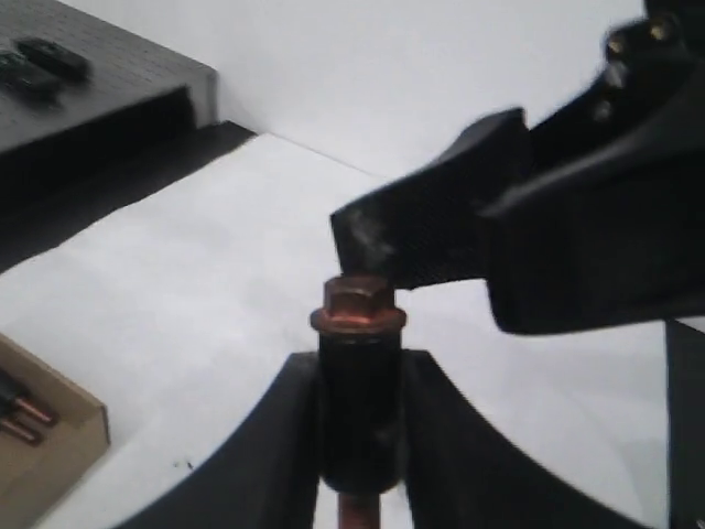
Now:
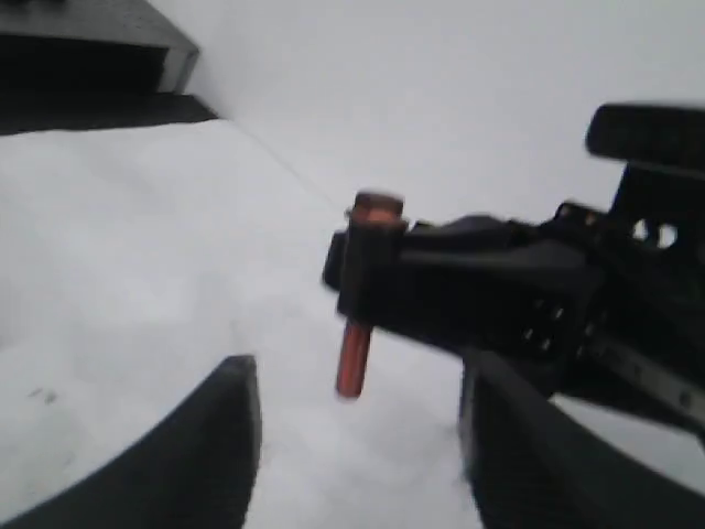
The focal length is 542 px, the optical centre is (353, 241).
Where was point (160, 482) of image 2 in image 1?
on the gripper
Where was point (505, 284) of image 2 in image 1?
moved
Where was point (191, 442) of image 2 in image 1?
on the gripper
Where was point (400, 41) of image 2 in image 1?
[475, 58]
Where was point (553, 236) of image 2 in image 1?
moved
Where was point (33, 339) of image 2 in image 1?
hidden
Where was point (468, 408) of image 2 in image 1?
on the gripper
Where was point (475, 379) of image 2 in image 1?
on the gripper
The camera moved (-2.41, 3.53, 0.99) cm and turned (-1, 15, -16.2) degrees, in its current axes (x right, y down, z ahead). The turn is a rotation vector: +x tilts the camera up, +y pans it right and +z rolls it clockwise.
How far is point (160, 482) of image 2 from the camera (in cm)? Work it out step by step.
Match in image 1: it moves with the camera, so can't triangulate
Depth by eye: about 7.1 cm
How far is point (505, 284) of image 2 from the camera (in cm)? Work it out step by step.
Match in image 1: it moved, so can't triangulate
Depth by eye: about 19.6 cm
